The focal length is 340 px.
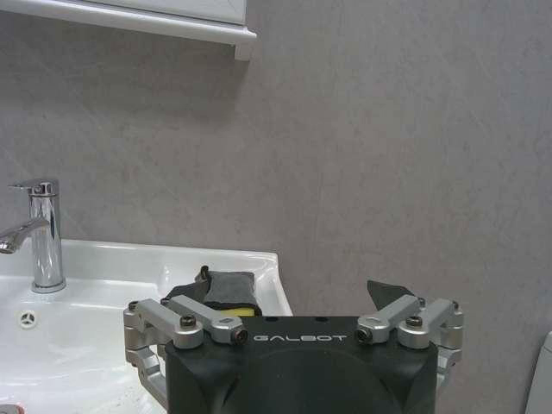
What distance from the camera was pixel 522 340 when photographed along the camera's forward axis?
2.655 ft

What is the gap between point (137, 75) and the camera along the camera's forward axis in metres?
0.589

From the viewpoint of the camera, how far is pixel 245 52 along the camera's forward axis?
575mm

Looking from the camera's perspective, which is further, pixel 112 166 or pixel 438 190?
pixel 438 190

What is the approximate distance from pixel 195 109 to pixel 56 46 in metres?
0.252

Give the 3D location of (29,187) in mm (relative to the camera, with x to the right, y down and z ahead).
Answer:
(-357, -32, 484)

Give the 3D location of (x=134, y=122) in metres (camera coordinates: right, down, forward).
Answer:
(-0.250, -0.159, 0.602)

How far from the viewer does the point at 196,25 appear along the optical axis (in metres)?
0.489

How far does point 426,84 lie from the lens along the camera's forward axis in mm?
662

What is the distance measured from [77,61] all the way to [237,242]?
43.3cm

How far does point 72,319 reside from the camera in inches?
20.75

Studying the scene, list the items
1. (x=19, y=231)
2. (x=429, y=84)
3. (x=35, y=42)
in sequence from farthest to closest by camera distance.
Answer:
(x=429, y=84), (x=35, y=42), (x=19, y=231)

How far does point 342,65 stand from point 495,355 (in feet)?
2.556

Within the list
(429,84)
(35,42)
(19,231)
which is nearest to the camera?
(19,231)

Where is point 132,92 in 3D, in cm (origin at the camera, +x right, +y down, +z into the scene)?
(-25.1, -21.0, 59.3)

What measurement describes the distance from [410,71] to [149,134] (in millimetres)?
518

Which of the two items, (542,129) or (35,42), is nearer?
(35,42)

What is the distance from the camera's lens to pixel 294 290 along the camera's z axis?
27.94 inches

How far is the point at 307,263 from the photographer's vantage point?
2.304ft

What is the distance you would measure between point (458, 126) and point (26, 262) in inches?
34.55

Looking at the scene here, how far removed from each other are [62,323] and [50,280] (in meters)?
0.080

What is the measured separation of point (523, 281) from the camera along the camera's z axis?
2.554ft

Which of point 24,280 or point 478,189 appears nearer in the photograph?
point 24,280
